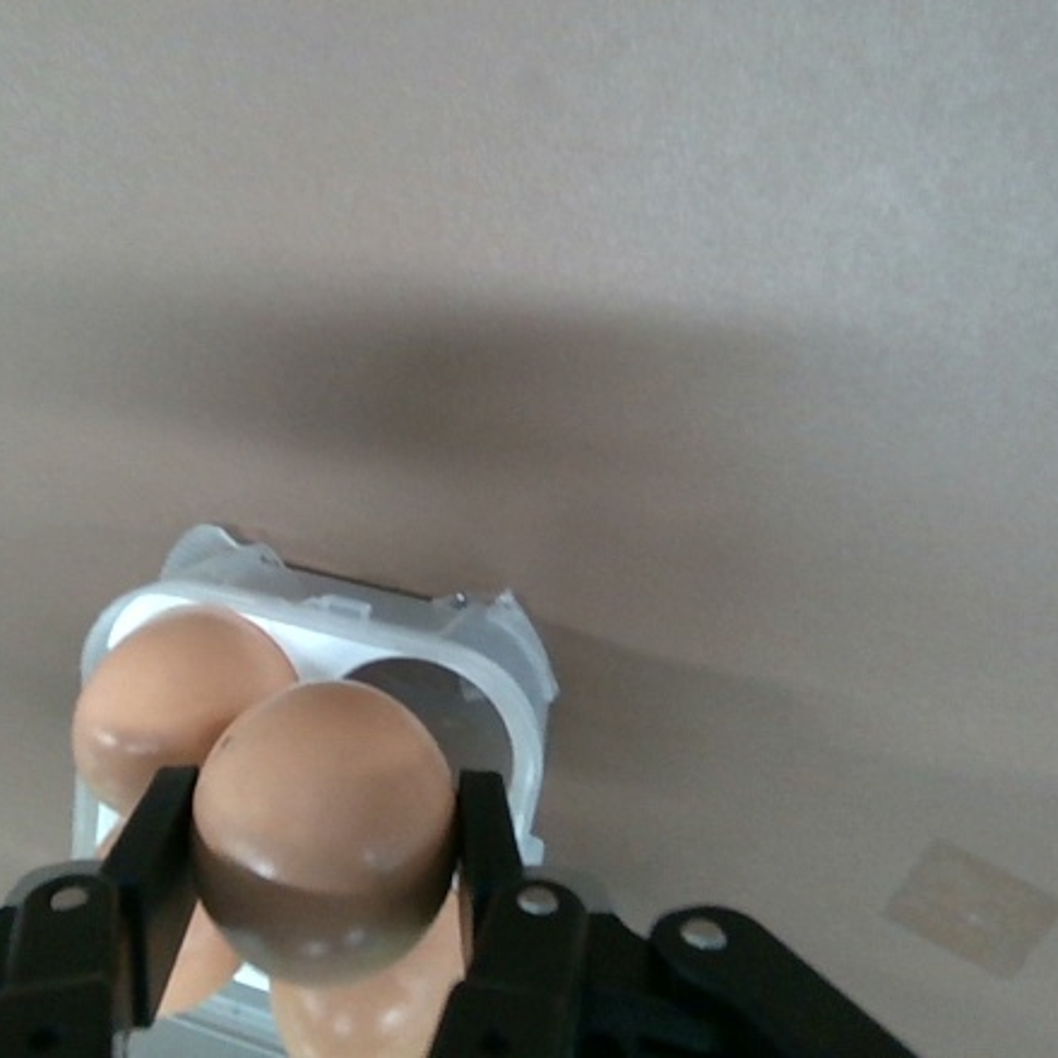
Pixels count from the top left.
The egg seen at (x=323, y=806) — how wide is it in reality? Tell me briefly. Close to 37 millimeters.
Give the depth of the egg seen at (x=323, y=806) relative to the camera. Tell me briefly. Maybe 131 millimeters.
